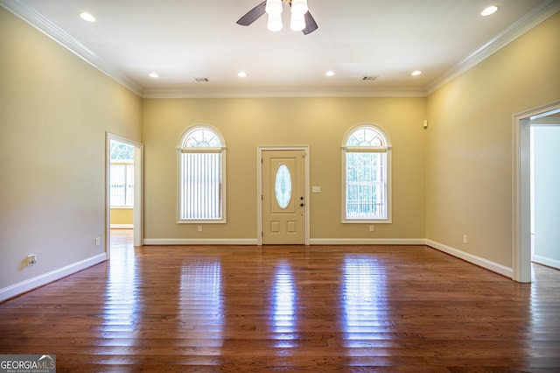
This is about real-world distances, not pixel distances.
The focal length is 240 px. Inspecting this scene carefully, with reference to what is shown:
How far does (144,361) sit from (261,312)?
1.05 m

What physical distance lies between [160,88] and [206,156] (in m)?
1.73

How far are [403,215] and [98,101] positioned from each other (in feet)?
20.6

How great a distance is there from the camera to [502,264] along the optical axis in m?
3.48

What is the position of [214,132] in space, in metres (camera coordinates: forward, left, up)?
(5.43, 1.45, 1.20)

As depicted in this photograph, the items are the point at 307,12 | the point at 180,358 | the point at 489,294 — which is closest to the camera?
the point at 180,358

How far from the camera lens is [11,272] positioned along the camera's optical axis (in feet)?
9.12

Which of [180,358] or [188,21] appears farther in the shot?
[188,21]

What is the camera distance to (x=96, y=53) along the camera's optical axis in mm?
3916

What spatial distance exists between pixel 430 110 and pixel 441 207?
206 cm

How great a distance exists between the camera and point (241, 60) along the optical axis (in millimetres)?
4109

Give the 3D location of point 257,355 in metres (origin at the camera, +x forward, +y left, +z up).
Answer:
(1.82, 0.17, -1.27)

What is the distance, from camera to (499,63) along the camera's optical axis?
11.5 feet

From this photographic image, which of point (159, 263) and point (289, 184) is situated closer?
point (159, 263)

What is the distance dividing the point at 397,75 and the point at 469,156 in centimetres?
197

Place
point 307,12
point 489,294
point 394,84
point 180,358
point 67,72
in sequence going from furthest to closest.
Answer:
point 394,84 > point 67,72 > point 489,294 > point 307,12 > point 180,358

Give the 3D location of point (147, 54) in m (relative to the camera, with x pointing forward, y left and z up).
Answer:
(3.94, 2.15, 2.13)

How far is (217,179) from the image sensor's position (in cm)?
544

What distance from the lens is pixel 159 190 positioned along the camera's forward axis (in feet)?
17.7

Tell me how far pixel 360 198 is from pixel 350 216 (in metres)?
0.47

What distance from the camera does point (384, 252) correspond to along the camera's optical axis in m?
4.73

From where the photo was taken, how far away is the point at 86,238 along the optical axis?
388 cm

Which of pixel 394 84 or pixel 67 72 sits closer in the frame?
pixel 67 72
